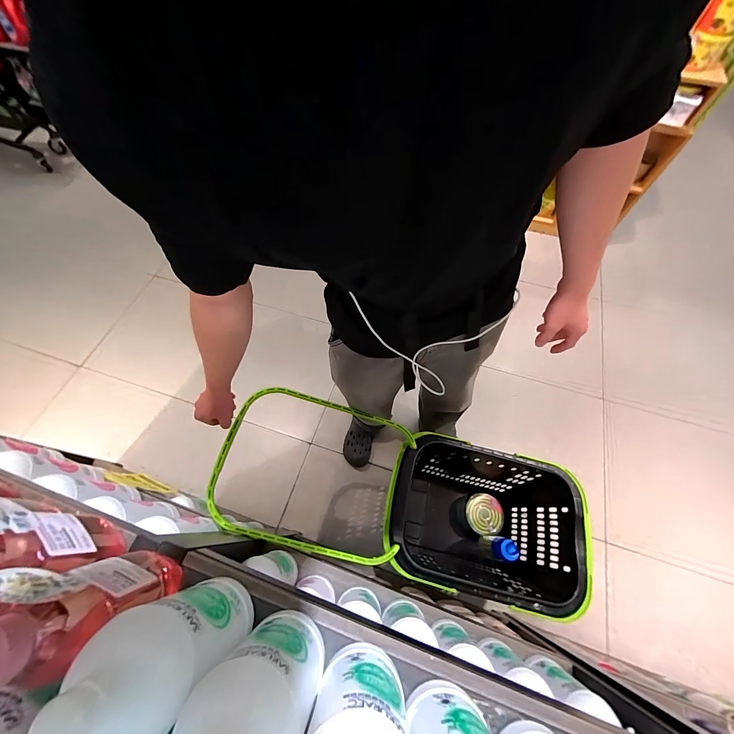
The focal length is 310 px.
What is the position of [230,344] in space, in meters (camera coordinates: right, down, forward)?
(-0.236, -0.039, 0.535)

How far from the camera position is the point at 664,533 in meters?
1.603

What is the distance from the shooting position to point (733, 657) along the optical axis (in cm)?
104.8

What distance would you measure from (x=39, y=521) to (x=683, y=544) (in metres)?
2.341

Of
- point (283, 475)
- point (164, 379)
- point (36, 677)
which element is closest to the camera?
point (36, 677)

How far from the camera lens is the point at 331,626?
0.397 m

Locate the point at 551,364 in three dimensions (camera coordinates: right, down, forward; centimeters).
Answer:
(92.8, -1.2, 156.0)

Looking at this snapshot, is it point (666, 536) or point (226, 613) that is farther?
point (666, 536)

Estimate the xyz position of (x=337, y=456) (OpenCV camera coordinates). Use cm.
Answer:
(-12.5, 38.5, 133.3)

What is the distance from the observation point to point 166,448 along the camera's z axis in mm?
1350

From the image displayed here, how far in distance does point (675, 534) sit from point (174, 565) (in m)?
2.219

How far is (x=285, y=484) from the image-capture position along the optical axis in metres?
1.295

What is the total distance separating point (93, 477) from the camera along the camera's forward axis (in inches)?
31.22

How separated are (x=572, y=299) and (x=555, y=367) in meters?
1.228

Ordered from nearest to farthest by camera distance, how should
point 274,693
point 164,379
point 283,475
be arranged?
point 274,693
point 283,475
point 164,379

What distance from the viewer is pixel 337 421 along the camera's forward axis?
1.389m

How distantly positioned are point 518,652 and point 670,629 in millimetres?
914

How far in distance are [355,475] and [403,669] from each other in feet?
3.059

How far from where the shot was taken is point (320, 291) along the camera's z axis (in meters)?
1.775

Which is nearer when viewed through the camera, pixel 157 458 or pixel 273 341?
pixel 157 458

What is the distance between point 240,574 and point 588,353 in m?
1.766

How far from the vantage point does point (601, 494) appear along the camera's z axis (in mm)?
1286

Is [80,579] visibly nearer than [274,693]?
No
